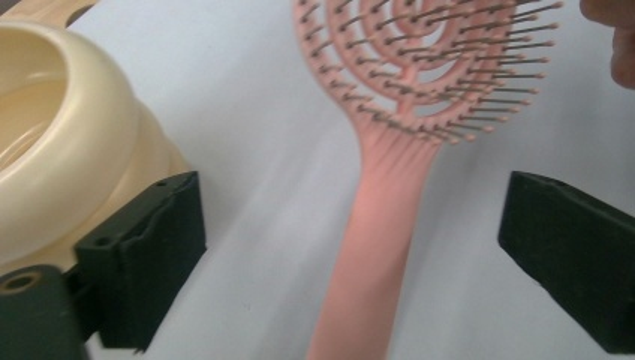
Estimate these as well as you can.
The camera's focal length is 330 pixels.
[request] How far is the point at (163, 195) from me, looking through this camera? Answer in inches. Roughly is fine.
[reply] 3
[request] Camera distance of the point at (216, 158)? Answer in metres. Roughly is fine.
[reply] 0.22
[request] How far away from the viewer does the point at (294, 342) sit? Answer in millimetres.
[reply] 169
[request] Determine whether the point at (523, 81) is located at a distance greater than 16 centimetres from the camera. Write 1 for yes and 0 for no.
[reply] 1
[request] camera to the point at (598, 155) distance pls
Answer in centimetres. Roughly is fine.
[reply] 21
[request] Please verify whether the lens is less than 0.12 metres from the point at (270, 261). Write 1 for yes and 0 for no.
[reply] 0
